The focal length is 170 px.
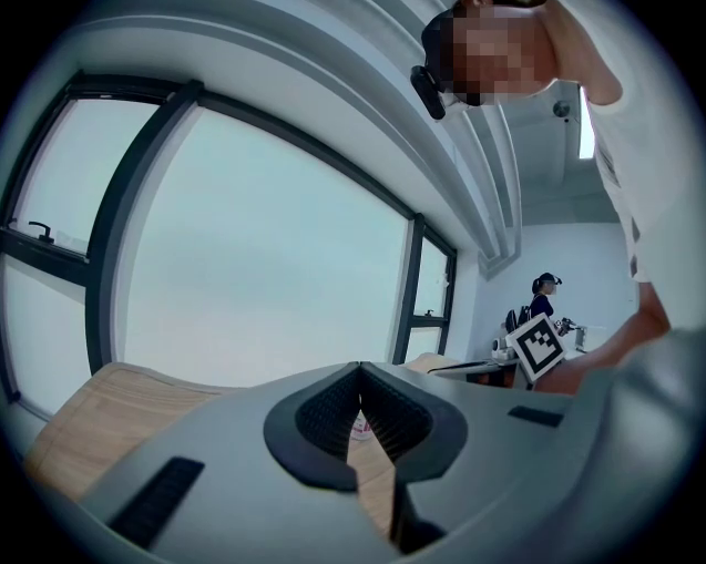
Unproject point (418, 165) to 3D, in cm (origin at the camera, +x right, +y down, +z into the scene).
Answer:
(37.6, -67.5, 81.9)

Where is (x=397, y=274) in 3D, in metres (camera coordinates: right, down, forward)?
(0.349, -0.061, 1.292)

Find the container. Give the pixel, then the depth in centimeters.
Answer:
(359,428), 28.6 centimeters

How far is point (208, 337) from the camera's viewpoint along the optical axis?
21.69 inches

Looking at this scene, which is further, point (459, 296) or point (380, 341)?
point (459, 296)

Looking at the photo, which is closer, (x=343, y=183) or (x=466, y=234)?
(x=343, y=183)

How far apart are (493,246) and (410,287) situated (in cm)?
178.7

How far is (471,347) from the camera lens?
1.745m

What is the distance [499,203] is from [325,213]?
1525 millimetres

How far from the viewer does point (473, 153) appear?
29.58 inches

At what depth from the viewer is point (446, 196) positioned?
1068mm

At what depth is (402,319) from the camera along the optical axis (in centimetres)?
124.3

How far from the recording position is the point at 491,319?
212.2 cm

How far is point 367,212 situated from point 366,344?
89.8 cm

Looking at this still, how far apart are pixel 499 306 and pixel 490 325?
323 millimetres

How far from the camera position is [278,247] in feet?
2.408

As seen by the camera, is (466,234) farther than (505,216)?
No

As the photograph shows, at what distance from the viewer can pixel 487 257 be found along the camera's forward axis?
2281 millimetres
